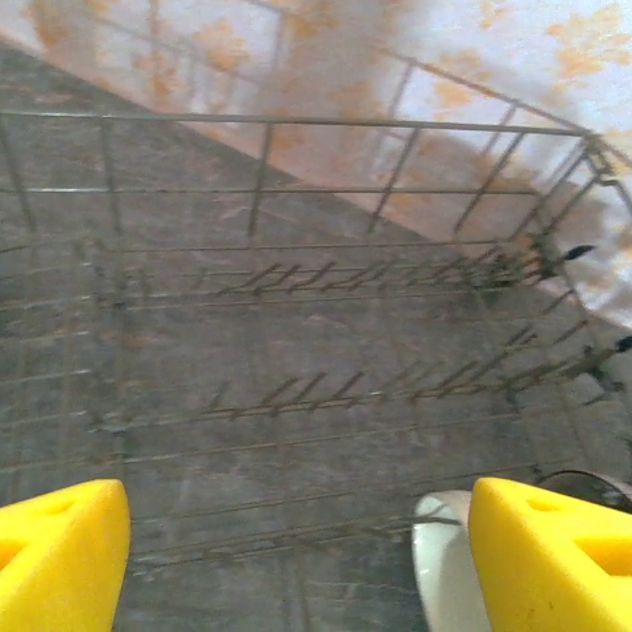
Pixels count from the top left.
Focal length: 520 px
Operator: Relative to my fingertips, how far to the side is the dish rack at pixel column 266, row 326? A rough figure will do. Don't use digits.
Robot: Three centimetres left
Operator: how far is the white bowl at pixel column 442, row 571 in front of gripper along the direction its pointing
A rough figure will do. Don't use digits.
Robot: Sixteen centimetres
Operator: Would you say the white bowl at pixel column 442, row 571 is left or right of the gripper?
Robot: Right
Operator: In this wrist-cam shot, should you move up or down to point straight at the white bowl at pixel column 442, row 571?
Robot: Down
